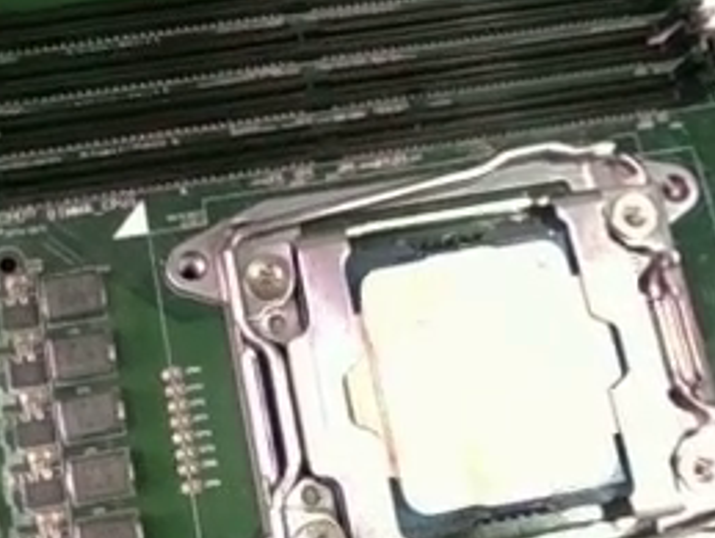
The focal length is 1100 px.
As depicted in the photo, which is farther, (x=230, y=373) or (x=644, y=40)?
(x=644, y=40)

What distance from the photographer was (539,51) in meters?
0.21

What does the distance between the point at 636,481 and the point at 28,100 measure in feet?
0.42

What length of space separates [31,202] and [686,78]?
12.5 centimetres

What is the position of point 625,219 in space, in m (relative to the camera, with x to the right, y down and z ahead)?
(0.049, -0.009, 0.209)

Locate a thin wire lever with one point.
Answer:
[448,172]

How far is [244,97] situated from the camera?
20.3 cm

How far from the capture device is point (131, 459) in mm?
183

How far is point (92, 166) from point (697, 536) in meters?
0.12

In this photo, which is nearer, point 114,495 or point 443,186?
point 114,495

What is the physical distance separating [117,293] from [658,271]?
0.323ft

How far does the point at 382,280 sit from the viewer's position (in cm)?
19.5

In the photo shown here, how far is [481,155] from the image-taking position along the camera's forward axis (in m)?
0.21

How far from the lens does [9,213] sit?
0.630 ft

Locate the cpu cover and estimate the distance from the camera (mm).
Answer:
(310, 401), 191 mm

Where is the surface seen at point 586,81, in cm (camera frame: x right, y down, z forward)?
(4.4, -3.7, 21.6)

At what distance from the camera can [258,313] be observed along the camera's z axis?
19.2cm

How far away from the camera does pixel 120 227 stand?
0.642 ft

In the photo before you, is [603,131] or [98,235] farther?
[603,131]
